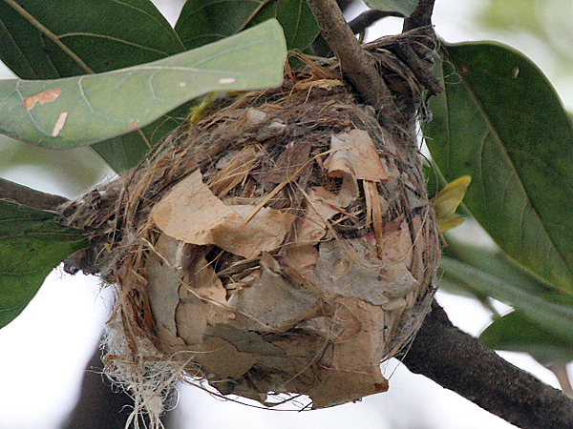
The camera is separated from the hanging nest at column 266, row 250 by 24.7cm.
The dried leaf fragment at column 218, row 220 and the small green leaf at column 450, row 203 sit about 8.9cm from each other.
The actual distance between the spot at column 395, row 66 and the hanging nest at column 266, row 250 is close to 8.3cm.
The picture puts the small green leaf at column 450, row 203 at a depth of 30.9cm.
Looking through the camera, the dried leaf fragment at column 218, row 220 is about 24.9cm away.
